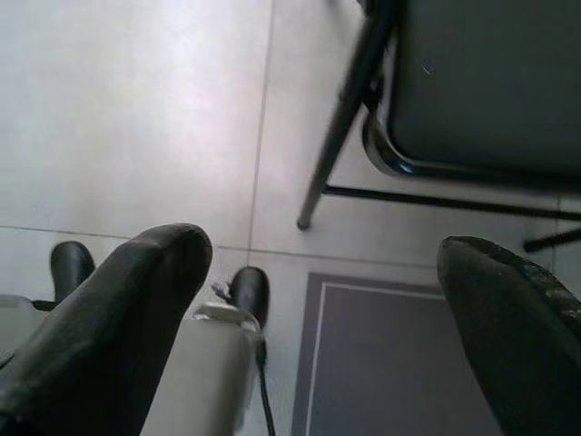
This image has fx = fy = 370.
Range to the point at (157, 128) in inches? Just the number. Answer: 24.9
What's the length of the vector from the point at (231, 251) to the point at (285, 65) in inches? Just the number. Answer: 13.1
What's the distance between the point at (369, 290) and the point at (309, 26) in inches? Just the number. Answer: 18.3
What's the z-distance of the point at (516, 239) from the camera in inches? Just the number. Answer: 25.4
Tell me the distance from the camera to the point at (285, 65). [inches] Just the number. Answer: 24.8
For this image, determine the depth of the point at (369, 290). [inches] Just the number. Answer: 25.2
